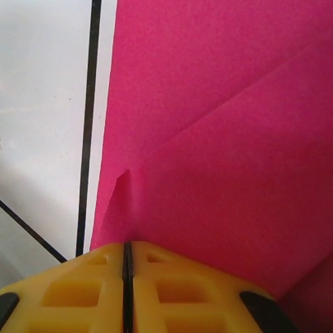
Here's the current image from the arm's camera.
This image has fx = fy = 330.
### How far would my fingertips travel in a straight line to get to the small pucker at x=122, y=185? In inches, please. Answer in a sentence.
The straight-line distance between the gripper tips and the small pucker at x=122, y=185 is 0.9 inches.

